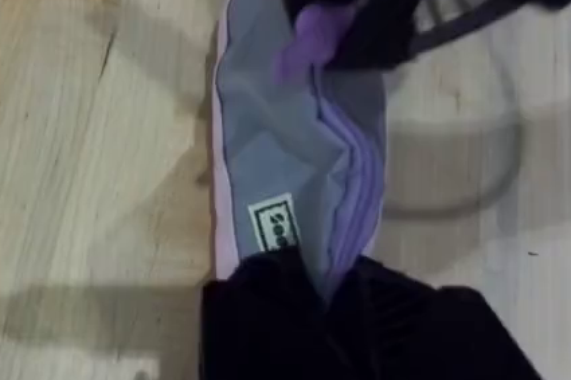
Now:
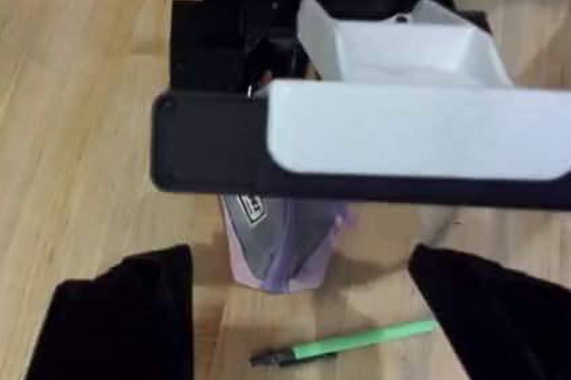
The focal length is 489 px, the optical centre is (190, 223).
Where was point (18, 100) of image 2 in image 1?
out of view
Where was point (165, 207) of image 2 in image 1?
[110, 235]
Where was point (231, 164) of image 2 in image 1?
moved
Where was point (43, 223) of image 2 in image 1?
out of view
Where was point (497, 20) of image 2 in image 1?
out of view
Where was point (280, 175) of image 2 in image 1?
moved
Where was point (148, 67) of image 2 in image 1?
[75, 14]
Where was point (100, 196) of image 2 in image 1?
[1, 220]
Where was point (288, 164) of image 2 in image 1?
out of view
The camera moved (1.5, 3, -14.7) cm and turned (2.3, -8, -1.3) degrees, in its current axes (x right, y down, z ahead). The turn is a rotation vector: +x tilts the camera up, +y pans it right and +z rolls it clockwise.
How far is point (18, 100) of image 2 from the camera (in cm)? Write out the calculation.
In image 1: out of view, so can't triangulate
Estimated depth: about 44.3 cm
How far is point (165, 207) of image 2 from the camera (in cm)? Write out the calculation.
In image 1: (110, 235)
Lens distortion: small
Without the rotation = (110, 235) rotated by (-2.3, 8, 1.3) degrees = (178, 253)
Parallax in y = 253 - 207 = 46 px
Pixels from centre = 253 - 223 = 30 px
Depth = (focal length * move down - pixels from centre * move ahead) / parallax = (489 * 3 - 30 * (-14.7)) / 46 = (1467 - (-441)) / 46 = 1908 / 46 = 41.5 cm
